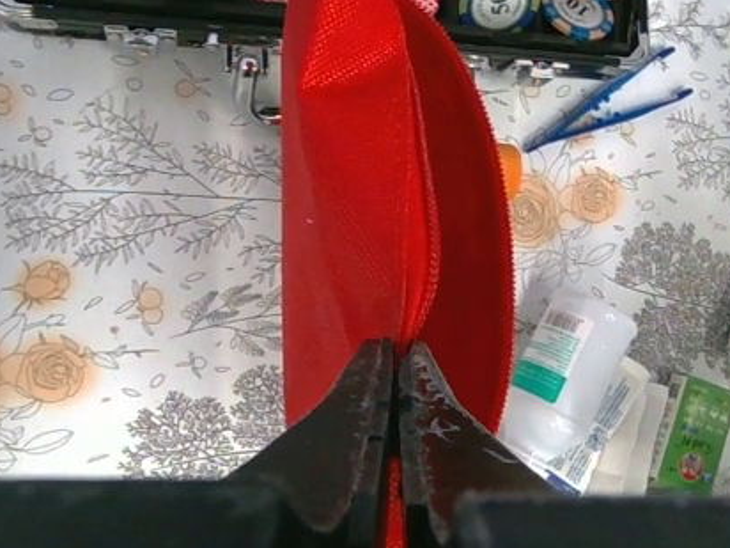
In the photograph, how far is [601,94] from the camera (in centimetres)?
39.8

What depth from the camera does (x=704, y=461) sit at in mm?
401

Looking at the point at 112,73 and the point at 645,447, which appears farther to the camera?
the point at 645,447

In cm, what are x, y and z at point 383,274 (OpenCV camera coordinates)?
(0.4, 0.0, 15.0)

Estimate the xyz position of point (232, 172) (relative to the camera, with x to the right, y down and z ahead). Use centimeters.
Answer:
(-6.1, -4.7, 36.0)

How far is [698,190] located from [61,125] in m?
0.333

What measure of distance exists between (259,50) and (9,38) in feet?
0.362

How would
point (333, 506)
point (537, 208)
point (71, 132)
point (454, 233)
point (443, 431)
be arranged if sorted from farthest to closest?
point (537, 208) > point (71, 132) > point (454, 233) > point (443, 431) > point (333, 506)

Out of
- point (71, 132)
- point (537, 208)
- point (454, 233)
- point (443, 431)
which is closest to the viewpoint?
point (443, 431)

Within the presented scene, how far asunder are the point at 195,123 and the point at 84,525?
1.110 feet

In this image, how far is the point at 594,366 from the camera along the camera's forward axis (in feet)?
1.170

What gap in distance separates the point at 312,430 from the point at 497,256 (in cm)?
9.3

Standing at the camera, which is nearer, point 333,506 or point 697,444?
point 333,506

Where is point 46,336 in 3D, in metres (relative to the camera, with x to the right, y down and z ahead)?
(-0.139, 0.027, 0.342)

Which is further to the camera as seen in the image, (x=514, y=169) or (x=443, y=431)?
(x=514, y=169)

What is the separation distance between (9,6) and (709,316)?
0.378 meters

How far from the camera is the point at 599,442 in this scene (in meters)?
0.391

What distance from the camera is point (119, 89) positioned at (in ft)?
1.142

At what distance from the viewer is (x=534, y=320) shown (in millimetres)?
396

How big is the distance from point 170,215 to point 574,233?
0.678ft

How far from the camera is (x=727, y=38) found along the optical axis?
0.424m

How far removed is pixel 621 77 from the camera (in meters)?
0.401

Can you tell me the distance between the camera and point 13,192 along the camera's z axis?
338mm
